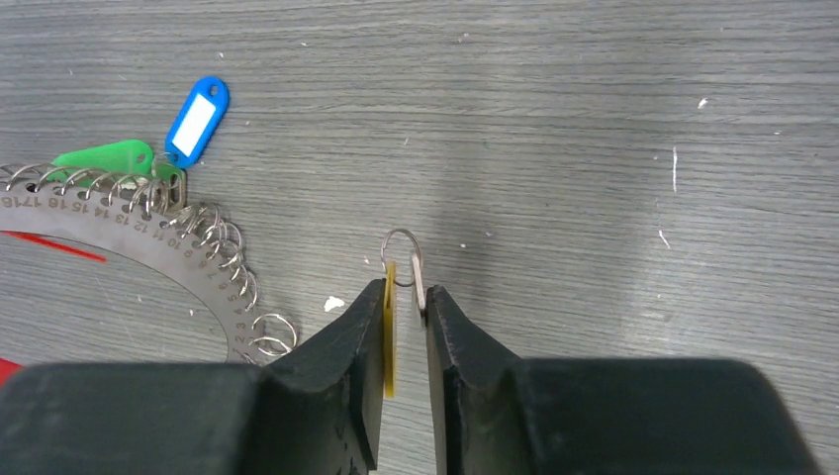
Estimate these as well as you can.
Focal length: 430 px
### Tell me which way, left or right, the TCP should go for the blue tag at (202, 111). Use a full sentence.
Relative to the gripper, the blue tag at (202, 111) is on the left.

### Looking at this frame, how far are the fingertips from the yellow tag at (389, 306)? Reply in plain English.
Straight-line range from the fingertips to the yellow tag at (389, 306): 17 mm.

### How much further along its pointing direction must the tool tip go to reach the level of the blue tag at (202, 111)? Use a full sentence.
Counting only the direction the gripper points, the blue tag at (202, 111) is ahead of the jaw tips by 98 mm.

